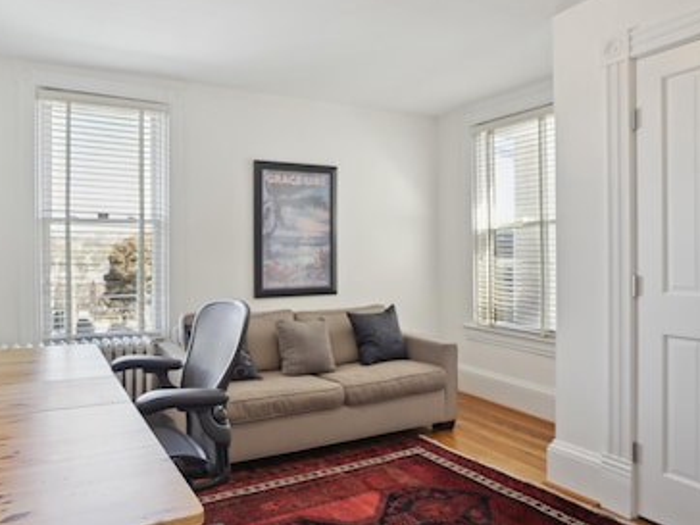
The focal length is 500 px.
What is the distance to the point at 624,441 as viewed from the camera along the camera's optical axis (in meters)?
2.56

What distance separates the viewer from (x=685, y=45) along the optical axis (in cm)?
237

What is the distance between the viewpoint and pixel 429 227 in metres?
4.90

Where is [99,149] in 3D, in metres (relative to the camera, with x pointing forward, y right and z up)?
(3.28, -1.76, 0.79)

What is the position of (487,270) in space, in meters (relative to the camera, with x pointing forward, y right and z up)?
(4.50, 1.12, -0.06)

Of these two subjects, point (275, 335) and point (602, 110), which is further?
point (275, 335)

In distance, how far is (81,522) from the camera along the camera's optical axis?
0.76 metres

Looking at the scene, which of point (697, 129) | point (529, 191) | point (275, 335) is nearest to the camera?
point (697, 129)

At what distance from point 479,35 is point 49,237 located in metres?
3.01

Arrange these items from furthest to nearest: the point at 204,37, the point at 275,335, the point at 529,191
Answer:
the point at 529,191, the point at 275,335, the point at 204,37

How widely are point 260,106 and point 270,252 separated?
1.16m

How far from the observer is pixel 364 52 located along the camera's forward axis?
330 cm

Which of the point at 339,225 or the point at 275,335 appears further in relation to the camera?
the point at 339,225

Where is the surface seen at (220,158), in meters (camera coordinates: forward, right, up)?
(3.72, -1.01, 0.79)

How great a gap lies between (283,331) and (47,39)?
2315 mm

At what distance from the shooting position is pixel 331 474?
279 cm

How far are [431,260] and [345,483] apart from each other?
265 centimetres

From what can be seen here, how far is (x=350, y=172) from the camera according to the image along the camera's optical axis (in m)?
4.39

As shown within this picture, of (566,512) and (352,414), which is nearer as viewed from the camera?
(566,512)

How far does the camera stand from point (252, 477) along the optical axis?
106 inches

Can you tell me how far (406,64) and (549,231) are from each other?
1.65m

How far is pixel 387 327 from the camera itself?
3789 millimetres

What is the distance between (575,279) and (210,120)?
2.64 meters
